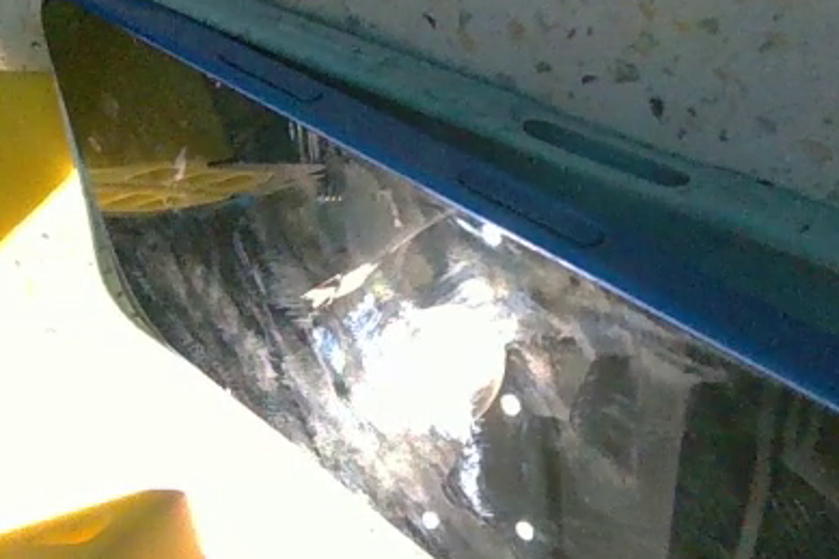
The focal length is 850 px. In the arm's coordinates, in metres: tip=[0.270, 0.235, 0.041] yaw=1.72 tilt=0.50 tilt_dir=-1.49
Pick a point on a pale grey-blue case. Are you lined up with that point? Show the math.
Pale grey-blue case: pixel (771, 232)
Going straight down, the gripper lands at: (572, 497)
Error right in the image ≈ 0.015 m
Error up in the image ≈ 0.029 m
Image right, in the arm's axes = (cos(yaw), sin(yaw)) = (cos(1.72), sin(1.72)) = (-0.149, 0.989)
Image up, in the arm's axes = (-sin(yaw), cos(yaw)) = (-0.989, -0.149)
Move = error right * image right + error up * image up = 0.015 * (-0.149, 0.989) + 0.029 * (-0.989, -0.149) = (-0.031, 0.011) m
Goal = tip + move = (0.270, 0.235) + (-0.031, 0.011) = (0.239, 0.246) m
Distance to move = sqrt((-0.031)^2 + 0.011^2) = 0.033 m
Lined up (within 0.02 m)? 0.033 >= 0.02, so no
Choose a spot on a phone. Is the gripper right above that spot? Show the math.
Phone: pixel (555, 404)
Going straight down, the gripper lands at: (572, 497)
Error right in the image ≈ -0.002 m
Error up in the image ≈ 0.012 m
Image right, in the arm's axes = (cos(yaw), sin(yaw)) = (cos(1.72), sin(1.72)) = (-0.149, 0.989)
Image up, in the arm's axes = (-sin(yaw), cos(yaw)) = (-0.989, -0.149)
Move = error right * image right + error up * image up = -0.002 * (-0.149, 0.989) + 0.012 * (-0.989, -0.149) = (-0.012, -0.004) m
Goal = tip + move = (0.270, 0.235) + (-0.012, -0.004) = (0.258, 0.231) m
Distance to move = sqrt((-0.012)^2 + (-0.004)^2) = 0.013 m
Lined up (within 0.02 m)? 0.013 < 0.02, so yes
